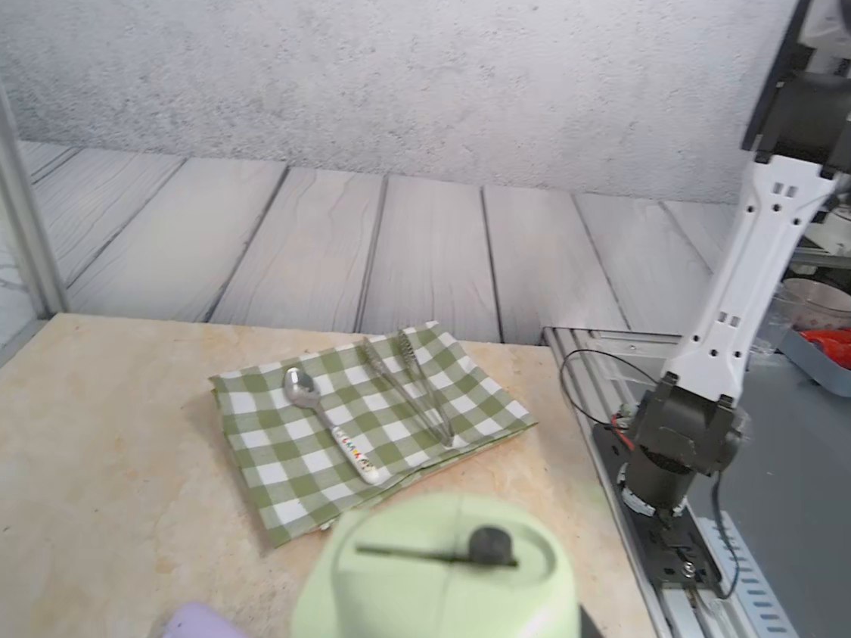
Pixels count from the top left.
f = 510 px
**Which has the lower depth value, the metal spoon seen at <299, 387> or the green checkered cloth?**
the green checkered cloth

